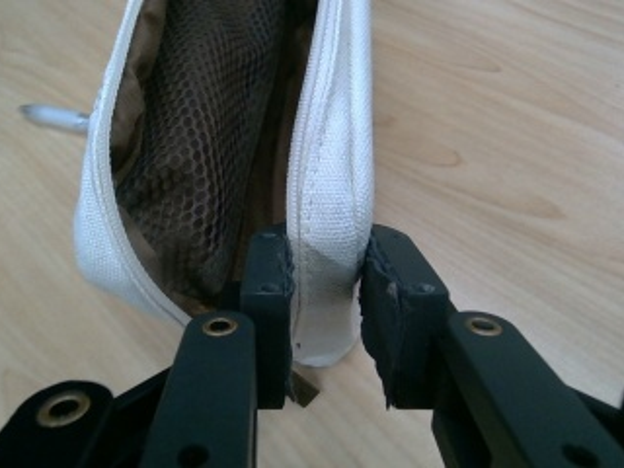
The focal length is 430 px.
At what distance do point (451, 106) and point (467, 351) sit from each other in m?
0.189

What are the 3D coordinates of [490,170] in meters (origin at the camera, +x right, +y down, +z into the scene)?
(0.085, -0.030, 0.207)

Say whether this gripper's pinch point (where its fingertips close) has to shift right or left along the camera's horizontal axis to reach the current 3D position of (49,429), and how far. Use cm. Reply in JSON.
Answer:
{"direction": "left", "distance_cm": 3.6}

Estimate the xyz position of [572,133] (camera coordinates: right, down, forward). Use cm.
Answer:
(12.5, -4.9, 21.0)

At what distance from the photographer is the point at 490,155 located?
21.1 centimetres

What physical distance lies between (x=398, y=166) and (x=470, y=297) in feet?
0.240

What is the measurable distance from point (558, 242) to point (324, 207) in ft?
0.456

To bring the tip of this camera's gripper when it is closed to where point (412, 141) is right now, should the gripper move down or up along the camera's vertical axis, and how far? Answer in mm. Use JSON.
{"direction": "up", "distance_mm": 54}

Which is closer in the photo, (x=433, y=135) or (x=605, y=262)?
(x=605, y=262)

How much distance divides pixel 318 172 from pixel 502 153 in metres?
0.149

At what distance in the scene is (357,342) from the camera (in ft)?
0.584

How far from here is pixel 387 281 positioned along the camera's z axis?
3.24 inches

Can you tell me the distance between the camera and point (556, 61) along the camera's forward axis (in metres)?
0.231

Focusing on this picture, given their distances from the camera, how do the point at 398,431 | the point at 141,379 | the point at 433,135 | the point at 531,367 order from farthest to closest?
the point at 433,135
the point at 141,379
the point at 398,431
the point at 531,367

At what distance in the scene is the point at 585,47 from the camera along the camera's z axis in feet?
0.761

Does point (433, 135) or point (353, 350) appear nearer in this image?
point (353, 350)

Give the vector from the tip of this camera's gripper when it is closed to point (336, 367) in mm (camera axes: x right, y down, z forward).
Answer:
(7, 49, 63)

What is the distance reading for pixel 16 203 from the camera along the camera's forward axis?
24.1 centimetres

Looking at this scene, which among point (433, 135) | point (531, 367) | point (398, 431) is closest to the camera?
point (531, 367)

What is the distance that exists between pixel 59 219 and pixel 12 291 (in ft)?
0.147

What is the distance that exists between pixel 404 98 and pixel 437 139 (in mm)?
33

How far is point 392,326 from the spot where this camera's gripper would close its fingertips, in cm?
3.7

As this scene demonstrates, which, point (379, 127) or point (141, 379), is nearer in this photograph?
point (141, 379)

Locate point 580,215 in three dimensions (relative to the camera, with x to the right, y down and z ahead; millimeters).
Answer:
(117, -8, 191)

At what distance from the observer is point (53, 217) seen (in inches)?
9.12

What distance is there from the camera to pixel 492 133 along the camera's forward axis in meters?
0.216

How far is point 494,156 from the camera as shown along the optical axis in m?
0.210
